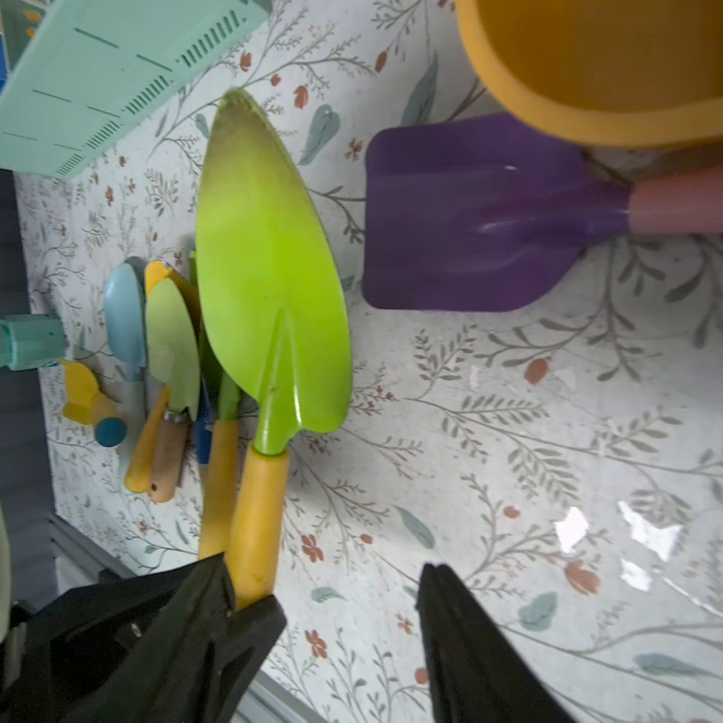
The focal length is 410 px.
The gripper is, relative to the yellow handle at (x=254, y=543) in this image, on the right.
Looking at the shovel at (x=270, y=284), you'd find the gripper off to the right in this shot.
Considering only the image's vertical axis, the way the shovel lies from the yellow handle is up.
